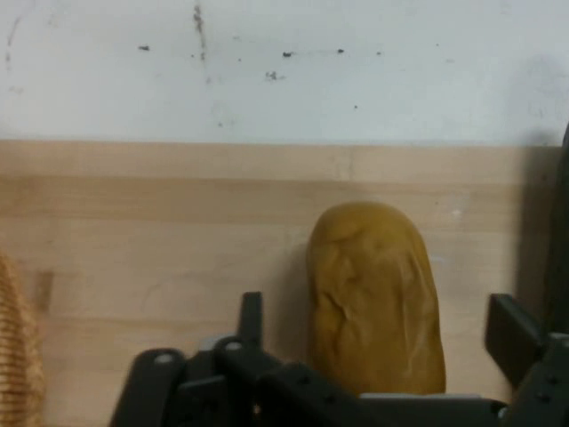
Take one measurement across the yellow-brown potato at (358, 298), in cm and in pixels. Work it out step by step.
Physical span ≈ 4.7 cm
Opposite edges: (312, 300), (436, 297)
Span in pixels = sqrt((436 - 312)^2 + (300 - 297)^2) = 124 px
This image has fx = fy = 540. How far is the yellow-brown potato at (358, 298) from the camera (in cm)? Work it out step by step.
Distance from the camera = focal length * physical span / span in pixels = 540 * 4.7 / 124 = 20.5 cm
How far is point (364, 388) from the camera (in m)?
0.19
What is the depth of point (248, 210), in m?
0.27
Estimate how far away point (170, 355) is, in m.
0.13
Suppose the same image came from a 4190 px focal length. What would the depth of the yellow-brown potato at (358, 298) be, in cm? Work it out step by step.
Distance from the camera = focal length * physical span / span in pixels = 4190 * 4.7 / 124 = 158.8 cm
